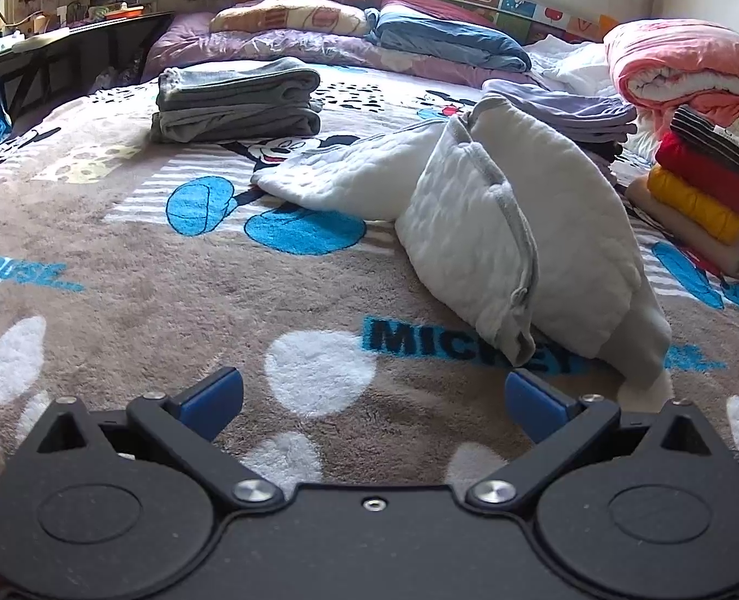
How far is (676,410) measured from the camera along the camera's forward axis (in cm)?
7.8

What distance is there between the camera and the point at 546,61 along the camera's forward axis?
1.228m

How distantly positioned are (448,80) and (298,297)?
3.801 ft

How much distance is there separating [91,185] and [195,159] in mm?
143

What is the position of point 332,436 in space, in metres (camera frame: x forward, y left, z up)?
(0.220, 0.021, -0.077)

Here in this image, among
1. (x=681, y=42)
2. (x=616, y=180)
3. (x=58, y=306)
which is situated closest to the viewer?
(x=58, y=306)

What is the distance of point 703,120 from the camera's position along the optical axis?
0.411 m

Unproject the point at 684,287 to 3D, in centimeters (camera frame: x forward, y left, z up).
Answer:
(38.5, -38.1, 0.9)

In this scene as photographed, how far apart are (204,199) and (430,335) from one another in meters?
0.270

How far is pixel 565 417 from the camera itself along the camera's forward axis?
0.319 ft

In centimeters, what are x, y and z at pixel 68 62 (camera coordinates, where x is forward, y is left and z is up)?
(137.3, 155.0, 118.0)

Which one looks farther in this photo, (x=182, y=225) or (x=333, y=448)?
(x=182, y=225)

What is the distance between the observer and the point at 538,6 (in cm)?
132.9

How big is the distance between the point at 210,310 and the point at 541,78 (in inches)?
54.23

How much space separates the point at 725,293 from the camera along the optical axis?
0.387 metres

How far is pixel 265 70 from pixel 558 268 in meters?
0.542

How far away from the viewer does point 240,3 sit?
4.347ft

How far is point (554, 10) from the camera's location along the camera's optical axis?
1327 mm

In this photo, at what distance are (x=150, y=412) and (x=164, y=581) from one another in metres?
0.053

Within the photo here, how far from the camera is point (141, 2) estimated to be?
1223 mm

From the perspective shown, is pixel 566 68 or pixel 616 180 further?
pixel 566 68

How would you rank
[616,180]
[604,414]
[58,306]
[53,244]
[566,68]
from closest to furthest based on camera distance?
[604,414], [58,306], [53,244], [616,180], [566,68]

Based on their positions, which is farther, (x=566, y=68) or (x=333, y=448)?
(x=566, y=68)
